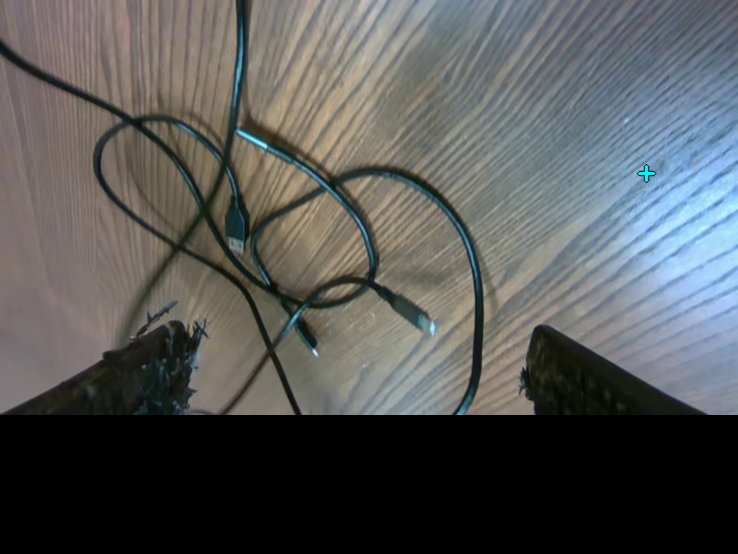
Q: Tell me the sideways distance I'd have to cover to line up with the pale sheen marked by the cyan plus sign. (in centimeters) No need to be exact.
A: Right by 12 centimetres
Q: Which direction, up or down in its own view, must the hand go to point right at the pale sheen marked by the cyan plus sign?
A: Up
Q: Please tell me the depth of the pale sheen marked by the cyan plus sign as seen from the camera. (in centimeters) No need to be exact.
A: ~16 centimetres
